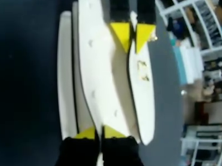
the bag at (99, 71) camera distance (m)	0.110
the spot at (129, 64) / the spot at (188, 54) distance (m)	1.657
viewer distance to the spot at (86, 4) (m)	0.109
